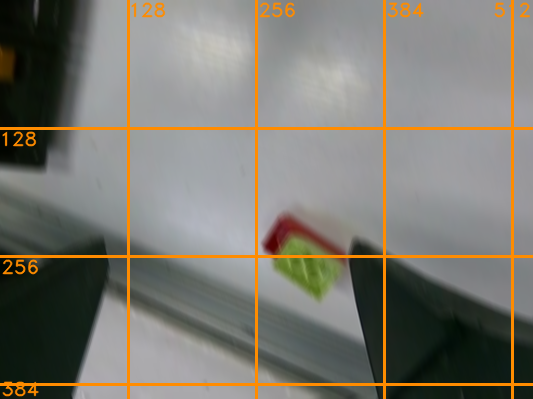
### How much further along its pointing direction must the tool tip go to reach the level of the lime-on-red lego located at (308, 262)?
9.5 cm

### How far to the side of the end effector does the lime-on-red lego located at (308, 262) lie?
5.6 cm to the right

